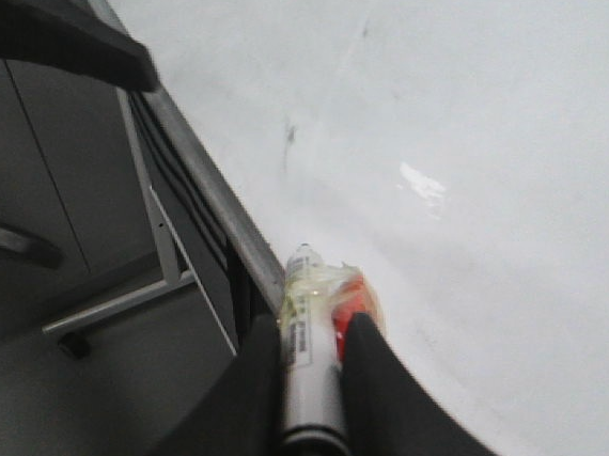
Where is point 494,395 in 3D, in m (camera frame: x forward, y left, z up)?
(0.217, -0.078, -0.069)

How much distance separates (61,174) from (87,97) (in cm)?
18.7

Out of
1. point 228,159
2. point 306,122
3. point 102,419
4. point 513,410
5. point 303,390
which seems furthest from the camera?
point 102,419

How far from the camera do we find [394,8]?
0.289 meters

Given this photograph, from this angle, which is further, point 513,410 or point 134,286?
point 134,286

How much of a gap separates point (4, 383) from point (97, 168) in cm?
58.6

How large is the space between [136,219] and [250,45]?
0.864m

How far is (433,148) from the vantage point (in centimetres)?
25.6

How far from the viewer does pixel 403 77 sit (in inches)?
10.86

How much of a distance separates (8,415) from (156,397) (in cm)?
31.5

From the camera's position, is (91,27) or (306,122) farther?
(306,122)

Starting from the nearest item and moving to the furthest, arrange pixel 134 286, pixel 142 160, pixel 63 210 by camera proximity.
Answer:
pixel 142 160, pixel 63 210, pixel 134 286

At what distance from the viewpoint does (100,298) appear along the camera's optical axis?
51.48 inches

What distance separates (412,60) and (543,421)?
18.2 centimetres

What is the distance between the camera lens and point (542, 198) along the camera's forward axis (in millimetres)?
218

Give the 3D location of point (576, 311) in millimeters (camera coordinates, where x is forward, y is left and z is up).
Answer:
(202, -105, -32)

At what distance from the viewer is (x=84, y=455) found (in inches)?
44.06

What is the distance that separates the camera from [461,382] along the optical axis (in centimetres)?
22.7

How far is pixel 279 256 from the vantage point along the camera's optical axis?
311 millimetres

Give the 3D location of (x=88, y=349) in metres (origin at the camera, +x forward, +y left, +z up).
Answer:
(1.284, 0.517, -0.290)

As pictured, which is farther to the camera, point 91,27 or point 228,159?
point 228,159

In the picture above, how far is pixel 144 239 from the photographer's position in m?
1.216

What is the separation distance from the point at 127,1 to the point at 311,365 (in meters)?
0.505
